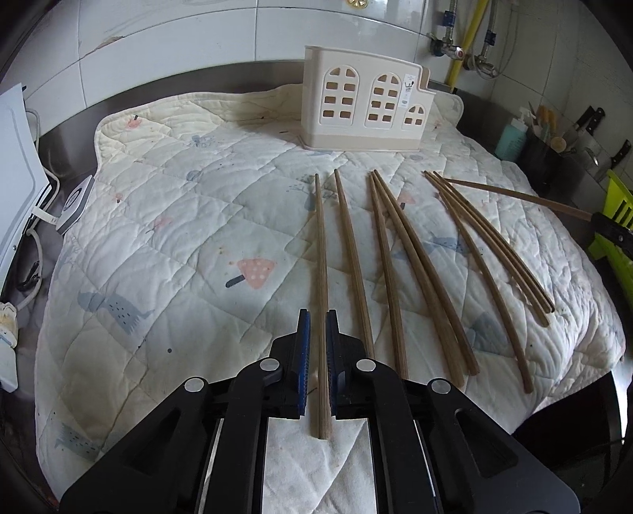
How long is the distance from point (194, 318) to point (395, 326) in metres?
0.13

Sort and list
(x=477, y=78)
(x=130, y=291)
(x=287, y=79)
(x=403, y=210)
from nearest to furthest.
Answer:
(x=130, y=291)
(x=403, y=210)
(x=287, y=79)
(x=477, y=78)

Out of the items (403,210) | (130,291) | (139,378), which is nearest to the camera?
(139,378)

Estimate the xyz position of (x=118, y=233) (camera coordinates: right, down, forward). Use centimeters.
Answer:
(-20.0, -2.2, 18.2)

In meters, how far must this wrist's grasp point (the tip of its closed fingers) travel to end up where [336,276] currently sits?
0.05

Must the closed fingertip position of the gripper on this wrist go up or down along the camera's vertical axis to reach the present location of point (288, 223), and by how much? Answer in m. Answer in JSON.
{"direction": "up", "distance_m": 0.062}

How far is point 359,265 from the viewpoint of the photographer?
0.587 ft

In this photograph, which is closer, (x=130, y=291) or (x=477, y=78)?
(x=130, y=291)

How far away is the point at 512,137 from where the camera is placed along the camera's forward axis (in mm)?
397

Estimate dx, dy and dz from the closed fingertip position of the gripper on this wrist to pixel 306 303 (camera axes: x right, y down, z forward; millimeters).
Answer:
(-8, -3, 28)

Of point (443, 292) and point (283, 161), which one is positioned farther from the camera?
point (283, 161)

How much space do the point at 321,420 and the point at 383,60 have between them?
13.82 inches

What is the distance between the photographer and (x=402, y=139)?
0.32 metres

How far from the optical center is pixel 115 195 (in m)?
0.22

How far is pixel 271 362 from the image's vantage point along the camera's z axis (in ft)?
0.26

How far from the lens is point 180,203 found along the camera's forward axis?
8.42 inches

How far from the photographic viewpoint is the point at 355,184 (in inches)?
10.09

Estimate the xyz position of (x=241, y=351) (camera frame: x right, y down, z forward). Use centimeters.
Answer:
(-4.6, 5.7, 13.3)

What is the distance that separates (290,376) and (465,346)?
13.1 cm

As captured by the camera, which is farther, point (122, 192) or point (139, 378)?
point (122, 192)

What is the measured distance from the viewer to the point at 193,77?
273 mm

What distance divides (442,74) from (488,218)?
1.385 feet

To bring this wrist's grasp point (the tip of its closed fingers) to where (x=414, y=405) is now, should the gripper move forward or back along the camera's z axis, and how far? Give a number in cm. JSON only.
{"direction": "back", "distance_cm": 6.7}

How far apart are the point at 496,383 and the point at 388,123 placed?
1.072 feet

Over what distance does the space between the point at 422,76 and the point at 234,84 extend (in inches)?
11.89

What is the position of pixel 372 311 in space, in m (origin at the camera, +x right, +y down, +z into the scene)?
(0.036, 0.038, 0.160)

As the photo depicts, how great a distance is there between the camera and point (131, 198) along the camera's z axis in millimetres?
216
